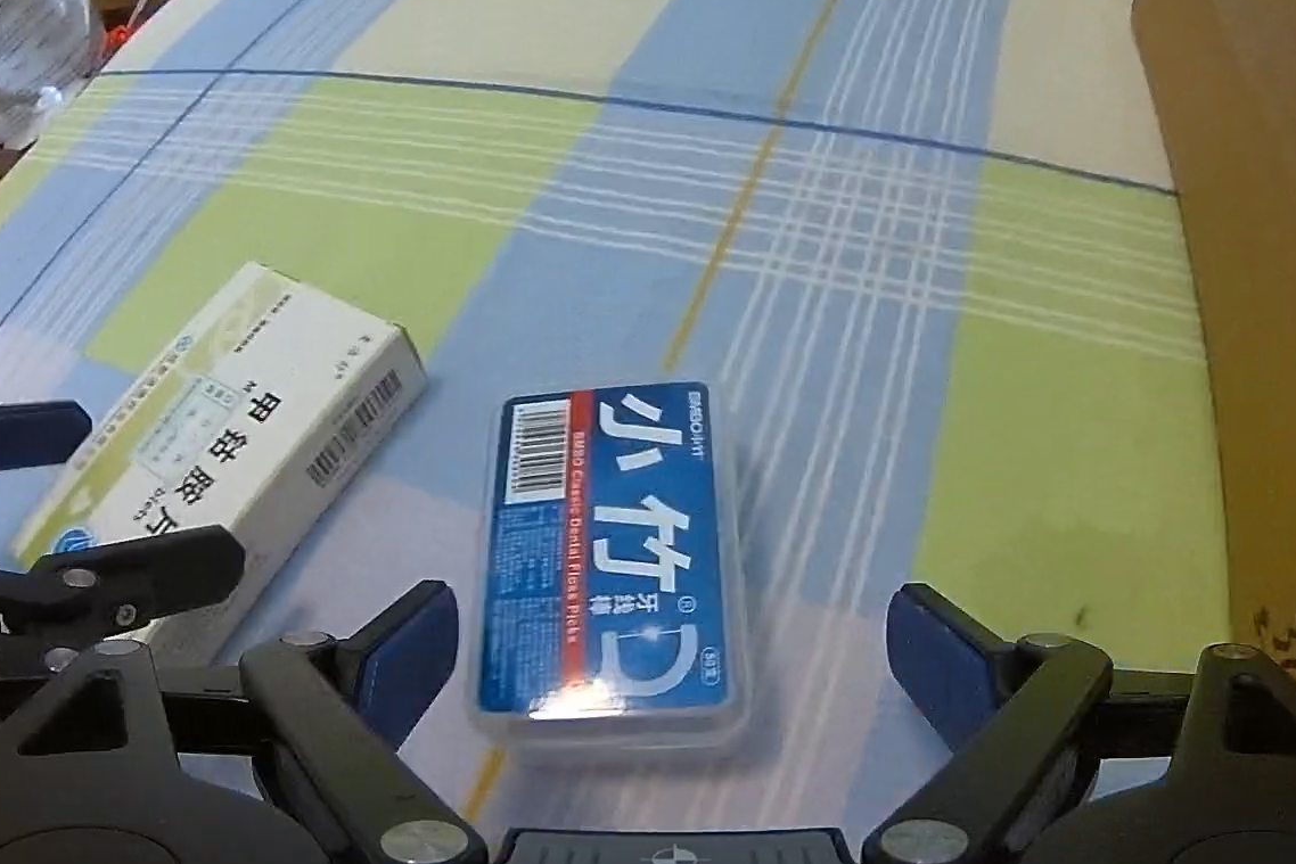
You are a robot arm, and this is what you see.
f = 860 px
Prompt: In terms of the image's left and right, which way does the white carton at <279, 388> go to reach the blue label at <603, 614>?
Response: right

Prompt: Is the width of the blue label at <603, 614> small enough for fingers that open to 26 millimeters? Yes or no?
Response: no

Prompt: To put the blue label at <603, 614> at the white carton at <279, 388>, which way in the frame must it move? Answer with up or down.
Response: up

